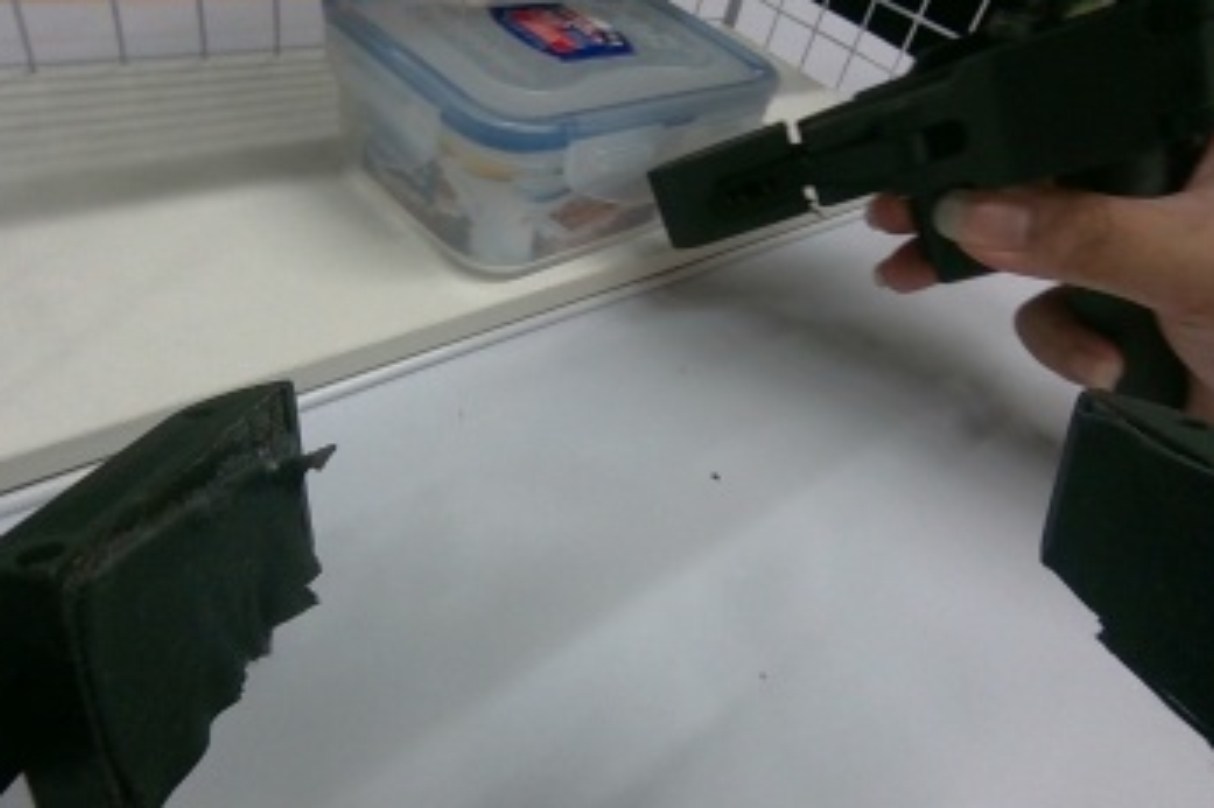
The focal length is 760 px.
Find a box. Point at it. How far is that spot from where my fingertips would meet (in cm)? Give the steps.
Where the fingertips would meet: at (670, 439), depth: about 11.4 cm
Box: at (530, 82), depth: about 20.1 cm
Ahead = object depth - fingertip depth = 20.1 - 11.4 = 8.7 cm
Right of the fingertips: about -3.0 cm
Down from the fingertips: about -8.9 cm
Straight-line distance = sqrt(ahead^2 + right^2 + down^2) = sqrt(8.7^2 + (-3.0)^2 + (-8.9)^2) = 12.8 cm
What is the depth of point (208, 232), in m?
0.206
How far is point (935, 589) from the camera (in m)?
0.196
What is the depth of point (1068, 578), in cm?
8.6
